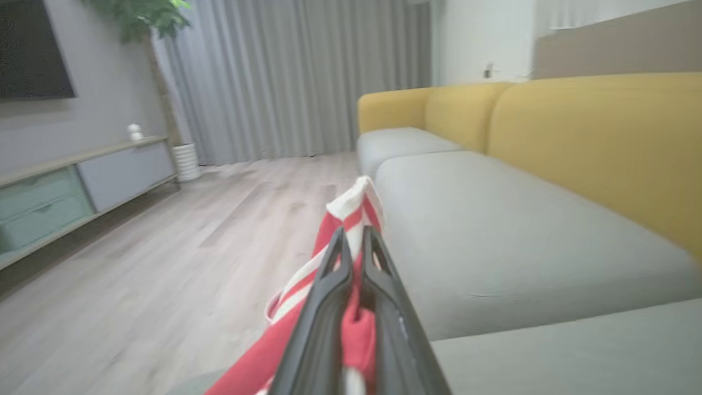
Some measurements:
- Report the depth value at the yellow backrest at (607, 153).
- about 77.2 cm
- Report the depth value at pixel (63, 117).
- about 188.5 cm
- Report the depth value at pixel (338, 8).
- about 313.9 cm
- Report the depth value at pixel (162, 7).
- about 242.7 cm
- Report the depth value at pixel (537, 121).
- about 108.4 cm
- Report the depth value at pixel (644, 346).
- about 30.8 cm
